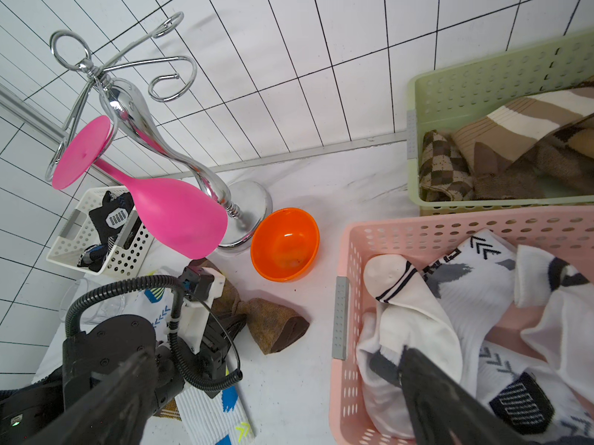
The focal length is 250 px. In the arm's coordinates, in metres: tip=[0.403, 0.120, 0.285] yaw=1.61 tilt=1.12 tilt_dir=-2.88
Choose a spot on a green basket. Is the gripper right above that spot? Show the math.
Green basket: at (454, 95)
Where the gripper would land: (366, 394)
Error right in the image ≈ 0.202 m
Error up in the image ≈ 0.349 m
Image right, in the arm's axes = (cos(yaw), sin(yaw)) = (cos(1.61), sin(1.61)) = (-0.039, 0.999)
Image up, in the arm's axes = (-sin(yaw), cos(yaw)) = (-0.999, -0.039)
Move = error right · image right + error up · image up = 0.202 · (-0.039, 0.999) + 0.349 · (-0.999, -0.039) = (-0.357, 0.188) m
Goal = tip + move = (0.403, 0.120) + (-0.357, 0.188) = (0.046, 0.308) m
Distance to move = √((-0.357)² + 0.188²) = 0.403 m
Lined up (within 0.02 m)? 0.403 ≥ 0.02, so no
